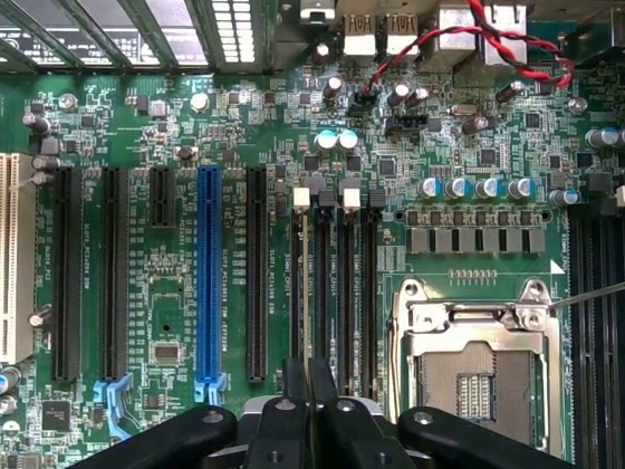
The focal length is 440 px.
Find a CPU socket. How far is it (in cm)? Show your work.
Location: (476, 375)
Edges: (392, 366), (560, 366)
Span in the image = 560 - 392 = 168 px
Real span ≈ 7.5 cm
Distance from the camera = focal length * real span / span in the image = 440 * 7.5 / 168 = 19.6 cm
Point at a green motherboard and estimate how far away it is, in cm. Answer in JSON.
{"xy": [174, 302], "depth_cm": 19.2}
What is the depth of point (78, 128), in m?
0.194
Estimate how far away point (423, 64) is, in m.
0.190
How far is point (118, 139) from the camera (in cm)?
19.5
